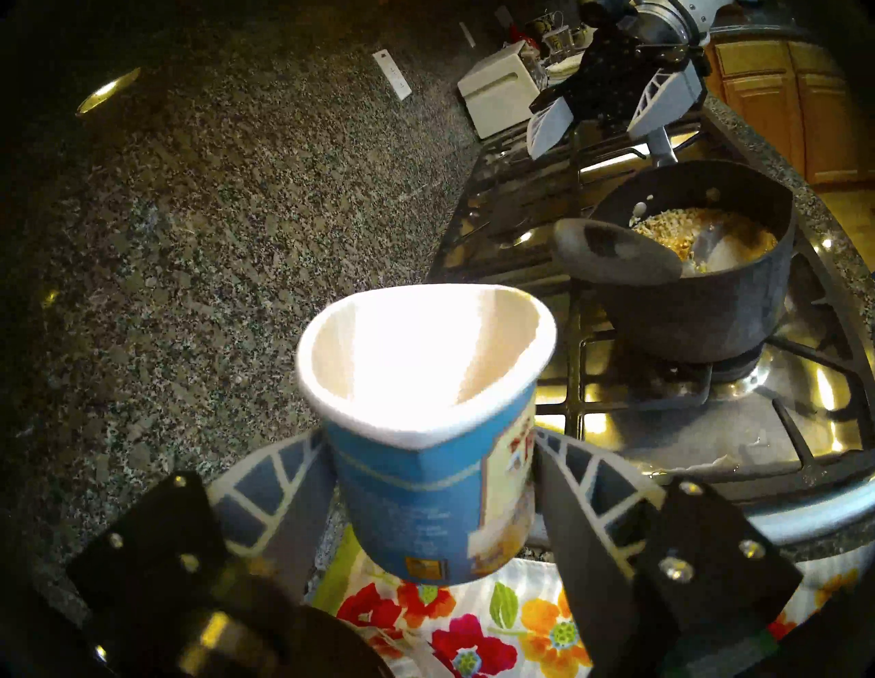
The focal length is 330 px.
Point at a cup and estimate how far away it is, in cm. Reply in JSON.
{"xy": [417, 375], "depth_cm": 14.7}
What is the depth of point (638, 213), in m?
0.285
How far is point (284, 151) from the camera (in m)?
0.413
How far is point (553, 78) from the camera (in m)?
0.897
